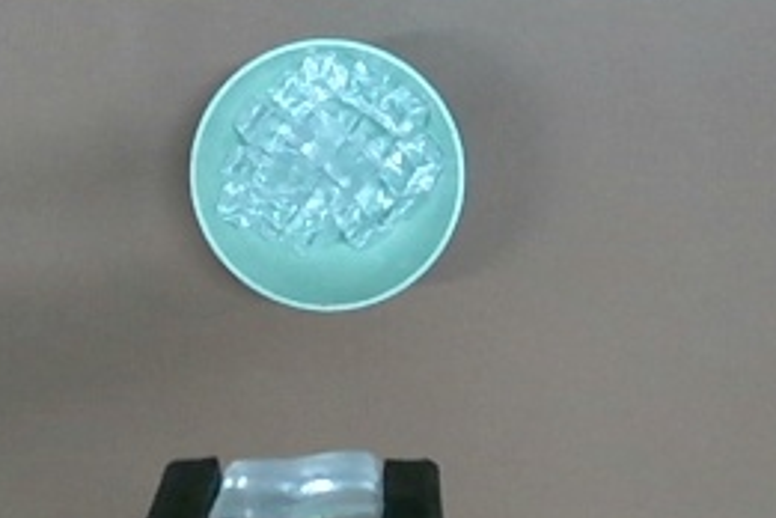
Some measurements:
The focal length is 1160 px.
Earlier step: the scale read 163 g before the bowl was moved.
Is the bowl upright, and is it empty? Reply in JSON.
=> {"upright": true, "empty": false}
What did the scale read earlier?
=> The scale read 163 g.
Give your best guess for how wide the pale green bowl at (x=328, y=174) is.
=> 5 in
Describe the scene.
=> A pale green bowl holding crinkled clear plastic sits on a plain greyish-brown surface, seen from above. At the bottom edge, two black gripper fingers are on either side of a clear, shiny object.
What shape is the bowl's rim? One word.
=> Round
